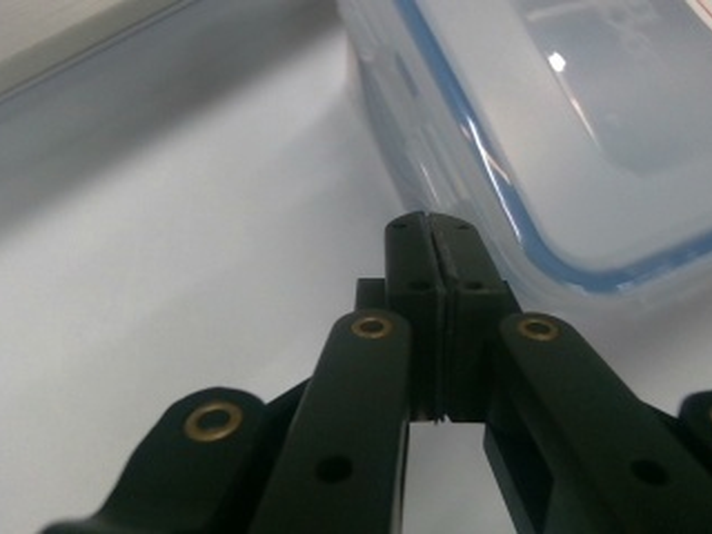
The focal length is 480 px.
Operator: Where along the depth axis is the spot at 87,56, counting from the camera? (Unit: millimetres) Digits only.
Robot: 169
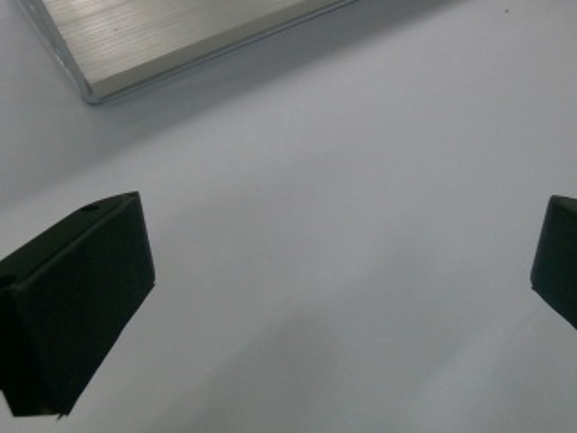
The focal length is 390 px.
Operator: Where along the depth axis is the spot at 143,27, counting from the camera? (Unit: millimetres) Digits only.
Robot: 235
